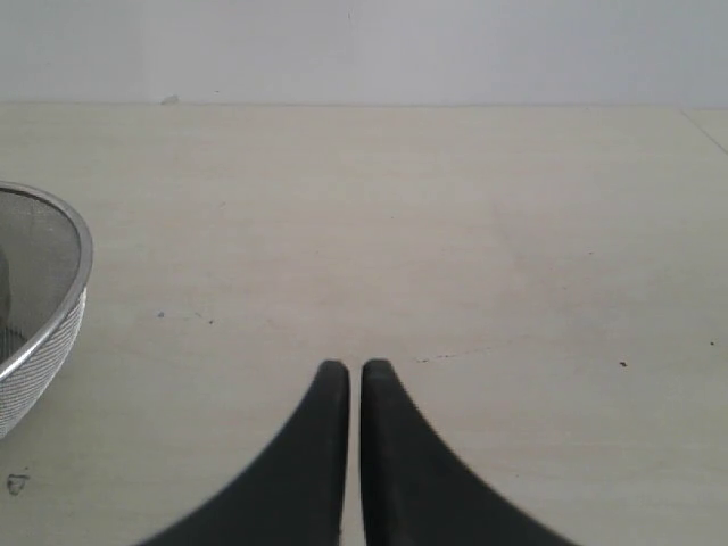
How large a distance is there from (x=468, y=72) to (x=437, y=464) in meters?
0.611

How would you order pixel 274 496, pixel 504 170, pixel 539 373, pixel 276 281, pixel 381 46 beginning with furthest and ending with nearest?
pixel 381 46
pixel 504 170
pixel 276 281
pixel 539 373
pixel 274 496

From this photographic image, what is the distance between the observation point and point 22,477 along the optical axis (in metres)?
0.274

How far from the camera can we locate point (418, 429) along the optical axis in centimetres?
8.7

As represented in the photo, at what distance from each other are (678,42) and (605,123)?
0.113m

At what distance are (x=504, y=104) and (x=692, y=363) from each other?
1.322ft

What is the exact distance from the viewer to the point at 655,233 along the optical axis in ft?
1.452

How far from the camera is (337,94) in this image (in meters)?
0.653

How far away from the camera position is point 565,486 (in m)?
0.270

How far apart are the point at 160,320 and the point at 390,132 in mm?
336

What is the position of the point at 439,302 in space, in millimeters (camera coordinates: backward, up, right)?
(-377, -37, 52)

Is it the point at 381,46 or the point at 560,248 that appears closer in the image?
the point at 560,248

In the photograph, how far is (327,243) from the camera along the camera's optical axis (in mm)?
433

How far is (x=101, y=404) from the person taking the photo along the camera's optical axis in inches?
12.18

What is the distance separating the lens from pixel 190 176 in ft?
1.711

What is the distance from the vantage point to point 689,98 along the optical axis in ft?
2.121

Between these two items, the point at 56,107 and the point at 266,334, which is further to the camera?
the point at 56,107

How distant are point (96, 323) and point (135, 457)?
4.43 inches

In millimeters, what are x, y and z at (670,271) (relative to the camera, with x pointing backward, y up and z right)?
(-404, -17, 220)

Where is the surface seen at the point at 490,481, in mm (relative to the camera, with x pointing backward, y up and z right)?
(-272, -113, 62)

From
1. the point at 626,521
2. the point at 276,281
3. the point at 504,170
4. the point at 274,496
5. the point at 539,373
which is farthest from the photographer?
the point at 504,170

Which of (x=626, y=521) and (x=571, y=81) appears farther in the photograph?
(x=571, y=81)

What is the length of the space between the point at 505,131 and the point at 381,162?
15.1cm
